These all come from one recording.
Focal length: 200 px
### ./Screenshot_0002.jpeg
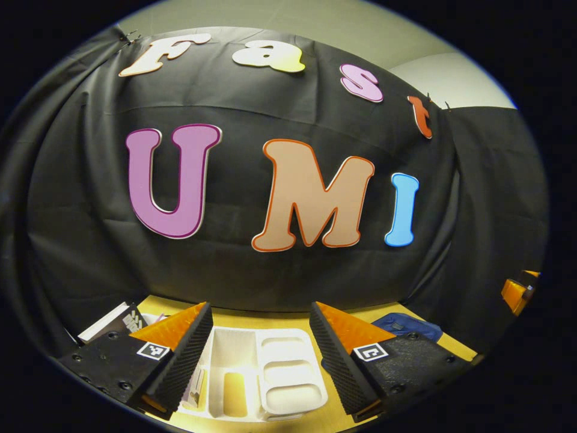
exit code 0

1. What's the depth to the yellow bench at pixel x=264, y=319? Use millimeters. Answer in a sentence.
The range from the camera to the yellow bench at pixel x=264, y=319 is 583 millimetres.
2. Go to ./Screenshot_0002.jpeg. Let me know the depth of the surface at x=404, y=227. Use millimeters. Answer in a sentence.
The photo places the surface at x=404, y=227 at a depth of 606 millimetres.
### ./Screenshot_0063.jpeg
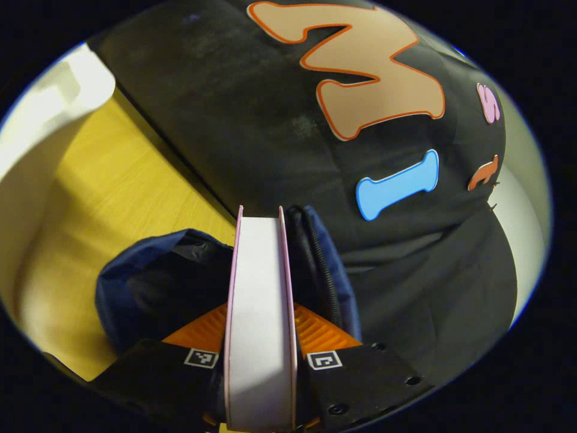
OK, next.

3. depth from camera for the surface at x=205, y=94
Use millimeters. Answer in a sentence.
The depth of the surface at x=205, y=94 is 242 millimetres.
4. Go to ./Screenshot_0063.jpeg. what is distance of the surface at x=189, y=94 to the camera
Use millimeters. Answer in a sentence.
The surface at x=189, y=94 sits 236 millimetres from the camera.
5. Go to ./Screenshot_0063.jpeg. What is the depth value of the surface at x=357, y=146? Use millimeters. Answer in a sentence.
The surface at x=357, y=146 appears at a camera distance of 340 millimetres.
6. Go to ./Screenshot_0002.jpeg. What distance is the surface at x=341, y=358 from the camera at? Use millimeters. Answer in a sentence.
The z-distance from the camera to the surface at x=341, y=358 is 65 millimetres.
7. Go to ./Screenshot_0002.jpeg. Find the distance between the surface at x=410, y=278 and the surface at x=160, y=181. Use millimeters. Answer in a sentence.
The Euclidean distance from the surface at x=410, y=278 to the surface at x=160, y=181 measures 986 millimetres.
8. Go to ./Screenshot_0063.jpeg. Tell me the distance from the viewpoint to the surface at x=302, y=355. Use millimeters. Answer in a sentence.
The surface at x=302, y=355 lies at roughly 69 millimetres from the camera.
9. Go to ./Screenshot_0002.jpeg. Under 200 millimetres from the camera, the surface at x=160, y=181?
No.
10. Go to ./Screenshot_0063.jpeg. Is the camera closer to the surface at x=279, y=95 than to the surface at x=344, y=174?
Yes.
